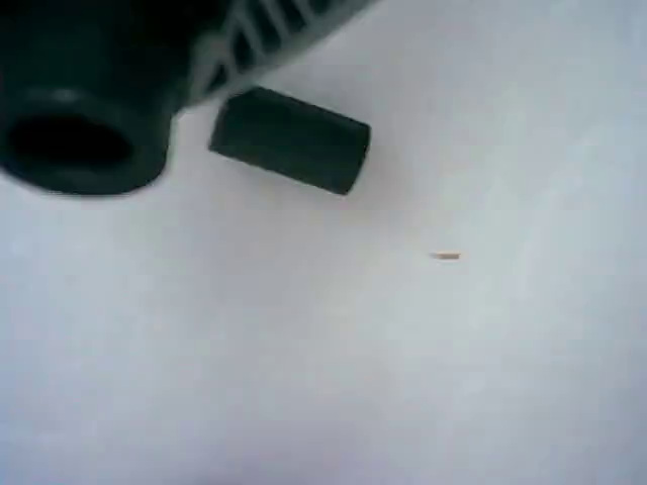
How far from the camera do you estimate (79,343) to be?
0.24 meters

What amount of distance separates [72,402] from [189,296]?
0.08 metres

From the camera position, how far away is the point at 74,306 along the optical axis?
24.6 cm

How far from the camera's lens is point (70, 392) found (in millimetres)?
232

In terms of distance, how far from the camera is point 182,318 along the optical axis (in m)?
0.25

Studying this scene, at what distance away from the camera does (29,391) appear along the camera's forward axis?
23.1 centimetres

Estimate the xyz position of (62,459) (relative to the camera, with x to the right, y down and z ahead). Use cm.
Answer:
(-13.3, 10.6, 22.2)

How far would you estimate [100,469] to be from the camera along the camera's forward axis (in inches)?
8.72

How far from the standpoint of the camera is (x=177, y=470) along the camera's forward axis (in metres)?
0.22

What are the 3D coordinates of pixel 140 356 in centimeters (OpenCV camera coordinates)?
(-10.1, 5.9, 23.8)

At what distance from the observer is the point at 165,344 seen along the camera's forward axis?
0.24 meters

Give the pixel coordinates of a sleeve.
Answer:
(71, 141)
